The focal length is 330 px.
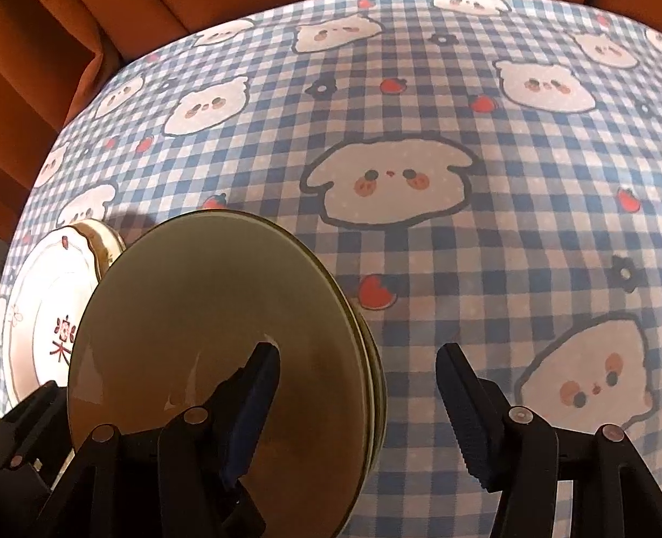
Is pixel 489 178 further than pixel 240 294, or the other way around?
pixel 489 178

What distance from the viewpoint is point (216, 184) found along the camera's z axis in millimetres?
251

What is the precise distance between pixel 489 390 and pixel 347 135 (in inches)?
8.30

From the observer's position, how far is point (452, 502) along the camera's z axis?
14.0cm

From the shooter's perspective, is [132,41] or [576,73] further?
[132,41]

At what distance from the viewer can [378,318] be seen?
7.33 inches

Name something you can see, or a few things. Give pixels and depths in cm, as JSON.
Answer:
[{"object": "blue-and-white checked tablecloth", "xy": [467, 111], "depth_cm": 22.6}]

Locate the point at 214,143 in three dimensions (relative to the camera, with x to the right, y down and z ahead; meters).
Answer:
(-0.106, -0.112, 0.271)

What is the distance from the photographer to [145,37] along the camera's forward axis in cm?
37.3

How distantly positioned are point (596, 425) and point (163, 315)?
0.779 feet

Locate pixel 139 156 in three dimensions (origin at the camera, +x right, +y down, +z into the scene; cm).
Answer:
(-20.6, -11.8, 29.6)

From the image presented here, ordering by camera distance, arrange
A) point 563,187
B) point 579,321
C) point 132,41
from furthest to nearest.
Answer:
1. point 132,41
2. point 563,187
3. point 579,321

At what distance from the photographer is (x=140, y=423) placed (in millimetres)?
117

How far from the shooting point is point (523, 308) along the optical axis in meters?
0.17

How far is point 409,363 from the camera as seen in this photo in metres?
0.17

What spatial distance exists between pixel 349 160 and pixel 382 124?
0.139ft

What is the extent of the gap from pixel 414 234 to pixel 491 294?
0.06 meters

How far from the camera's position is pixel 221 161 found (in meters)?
0.26
